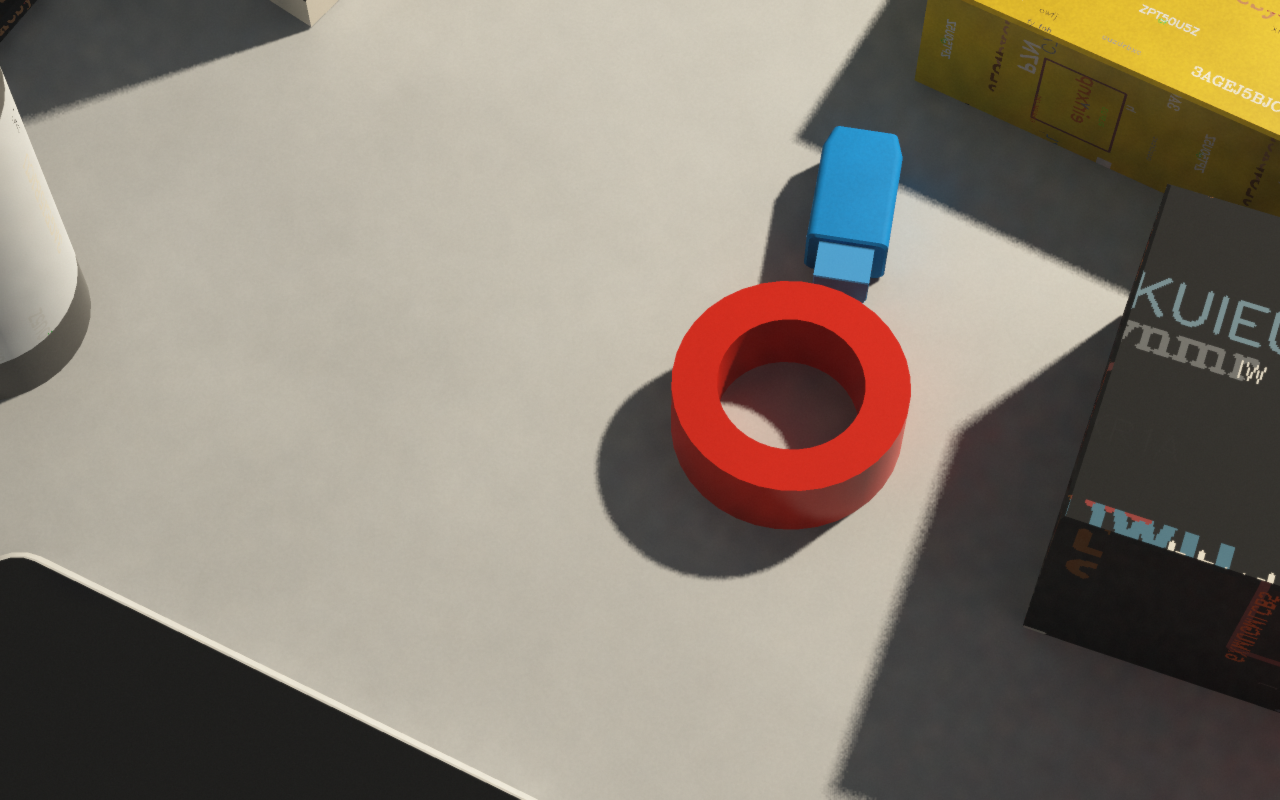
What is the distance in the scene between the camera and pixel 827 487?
0.502 m

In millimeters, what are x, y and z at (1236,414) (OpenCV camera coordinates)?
(117, 3, 470)

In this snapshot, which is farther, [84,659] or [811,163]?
[811,163]

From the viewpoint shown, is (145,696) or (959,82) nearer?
(145,696)

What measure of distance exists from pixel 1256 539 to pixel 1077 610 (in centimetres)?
4.7

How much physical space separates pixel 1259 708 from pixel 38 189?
277 millimetres

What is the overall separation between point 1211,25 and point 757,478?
148 mm

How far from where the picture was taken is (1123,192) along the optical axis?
559 mm

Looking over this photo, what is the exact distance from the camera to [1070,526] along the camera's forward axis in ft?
1.510

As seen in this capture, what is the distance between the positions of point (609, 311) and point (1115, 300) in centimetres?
11.6

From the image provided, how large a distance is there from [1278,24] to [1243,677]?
150 millimetres

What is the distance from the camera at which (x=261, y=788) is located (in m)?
0.482

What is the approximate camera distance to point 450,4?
23.07 inches

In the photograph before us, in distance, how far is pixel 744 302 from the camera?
0.523m

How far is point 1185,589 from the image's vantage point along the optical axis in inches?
18.31

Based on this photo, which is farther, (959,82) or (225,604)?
(959,82)

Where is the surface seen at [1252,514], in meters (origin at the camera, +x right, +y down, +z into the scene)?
(0.118, 0.022, 0.459)

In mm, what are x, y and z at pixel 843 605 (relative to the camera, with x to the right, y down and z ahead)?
(43, 44, 509)

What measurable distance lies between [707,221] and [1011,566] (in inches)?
4.29

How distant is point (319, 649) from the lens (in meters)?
0.505

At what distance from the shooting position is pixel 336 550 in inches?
20.31
